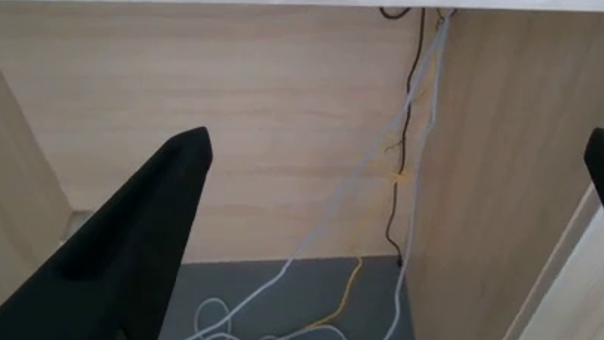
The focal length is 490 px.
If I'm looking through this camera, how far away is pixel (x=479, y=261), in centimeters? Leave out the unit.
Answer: 66.2
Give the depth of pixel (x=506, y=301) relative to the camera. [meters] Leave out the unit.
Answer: 0.572
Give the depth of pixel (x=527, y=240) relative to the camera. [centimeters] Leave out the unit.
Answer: 51.0
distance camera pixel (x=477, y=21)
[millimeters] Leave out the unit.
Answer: 643
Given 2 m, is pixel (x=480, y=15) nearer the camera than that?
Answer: yes
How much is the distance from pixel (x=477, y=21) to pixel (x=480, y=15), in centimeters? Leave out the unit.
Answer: 1.3
